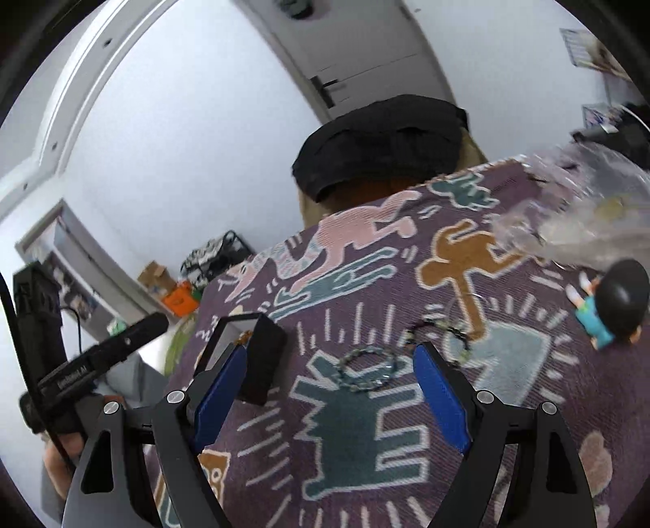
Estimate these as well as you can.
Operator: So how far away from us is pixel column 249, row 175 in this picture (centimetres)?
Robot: About 161.4 centimetres.
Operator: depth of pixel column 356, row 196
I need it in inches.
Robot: About 25.5 inches.
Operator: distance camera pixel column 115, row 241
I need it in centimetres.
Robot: About 194.3 centimetres.
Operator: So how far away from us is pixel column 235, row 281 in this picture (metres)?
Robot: About 0.561 metres.
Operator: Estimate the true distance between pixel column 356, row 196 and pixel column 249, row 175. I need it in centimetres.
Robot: About 126.9 centimetres.
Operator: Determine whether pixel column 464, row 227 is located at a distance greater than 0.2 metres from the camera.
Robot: Yes.
